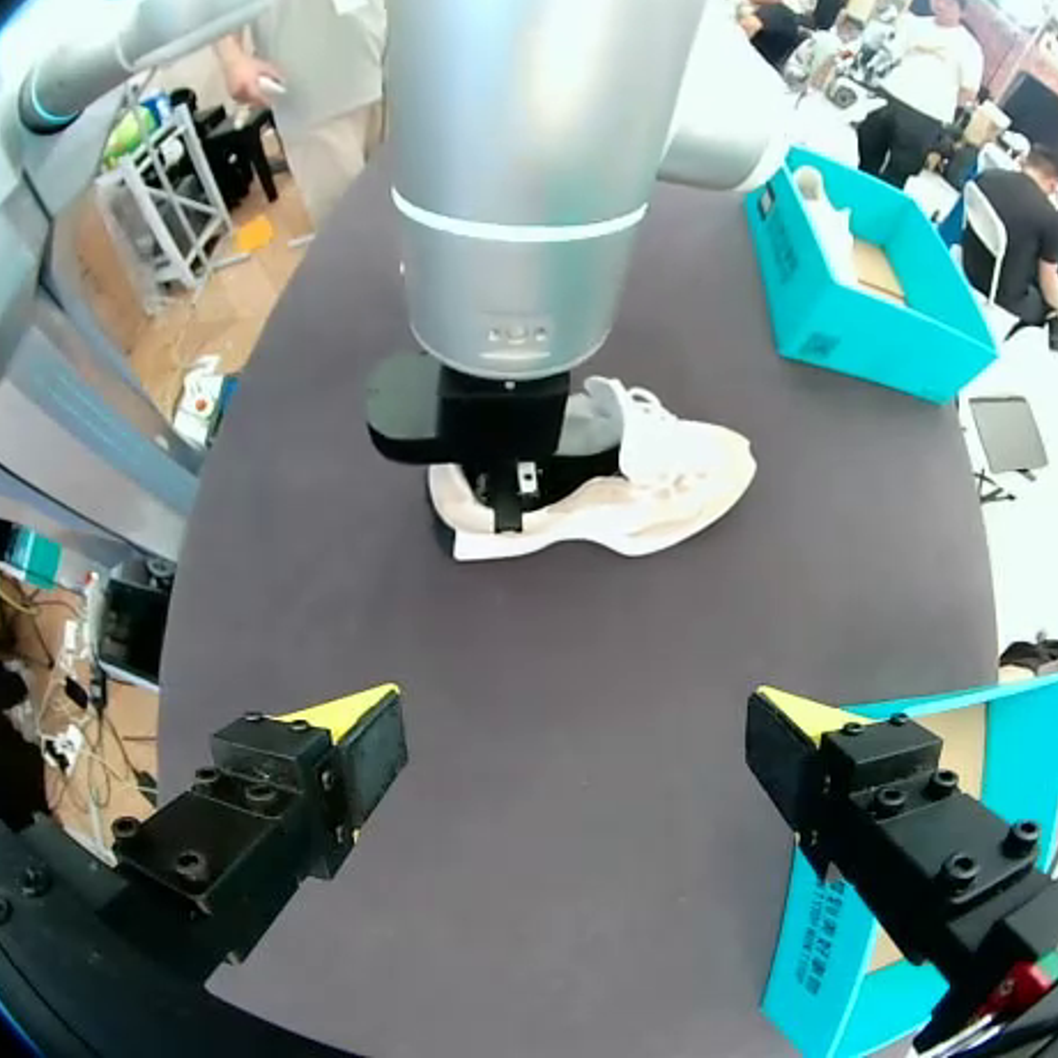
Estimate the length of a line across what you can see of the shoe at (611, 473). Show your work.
Real span ≈ 24.0 cm
Edges: (459, 559), (702, 423)
Span in pixels = sqrt((702 - 459)^2 + (559 - 423)^2) = 278 px
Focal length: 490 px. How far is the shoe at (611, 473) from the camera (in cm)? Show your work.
Distance from the camera = focal length * real span / span in pixels = 490 * 24.0 / 278 = 42.3 cm
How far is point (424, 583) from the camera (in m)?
0.41
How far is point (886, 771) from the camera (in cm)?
6.1
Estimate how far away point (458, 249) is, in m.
0.14
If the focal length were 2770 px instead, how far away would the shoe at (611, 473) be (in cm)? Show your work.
Distance from the camera = focal length * real span / span in pixels = 2770 * 24.0 / 278 = 239.1 cm
